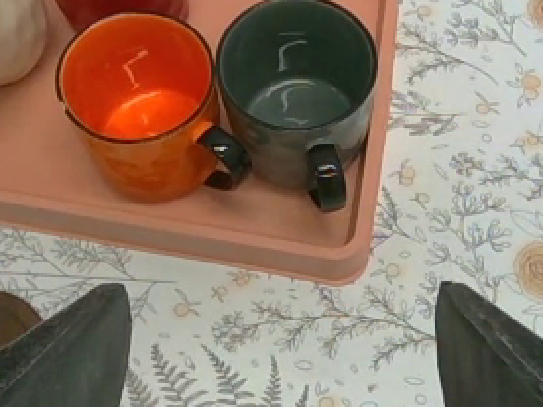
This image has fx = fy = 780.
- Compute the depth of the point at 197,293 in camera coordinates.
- About 19.2 inches.
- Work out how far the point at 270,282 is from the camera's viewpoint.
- About 19.2 inches.
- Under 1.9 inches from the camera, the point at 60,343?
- Nope.
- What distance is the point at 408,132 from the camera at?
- About 20.8 inches.
